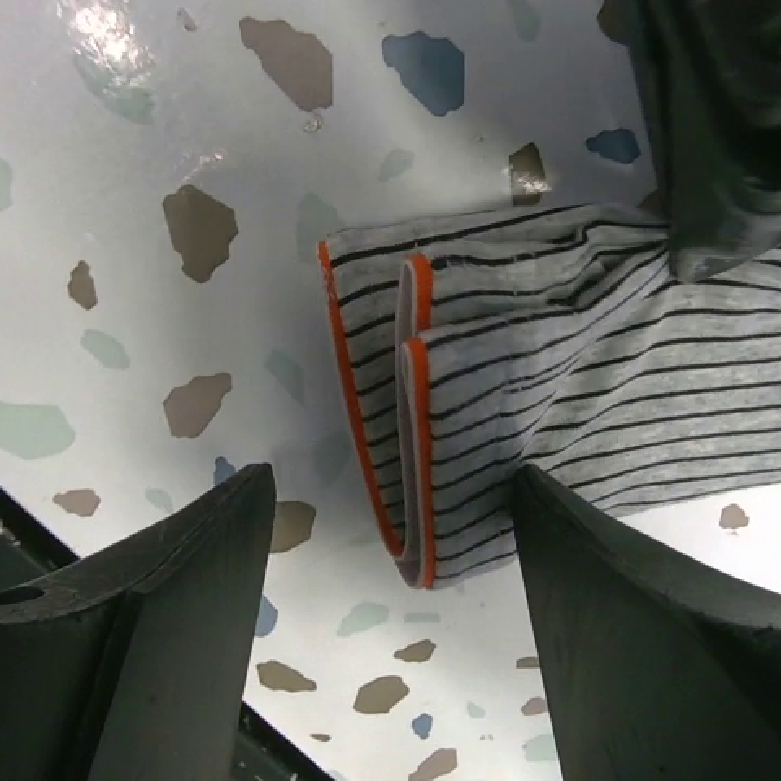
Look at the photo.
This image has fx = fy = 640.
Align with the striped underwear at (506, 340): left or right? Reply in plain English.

right

